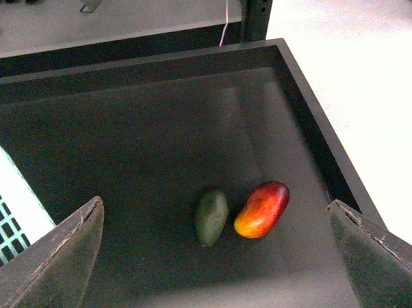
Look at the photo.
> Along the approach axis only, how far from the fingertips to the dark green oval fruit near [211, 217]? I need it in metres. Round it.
0.25
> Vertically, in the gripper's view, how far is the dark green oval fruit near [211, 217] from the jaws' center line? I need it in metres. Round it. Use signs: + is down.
+0.25
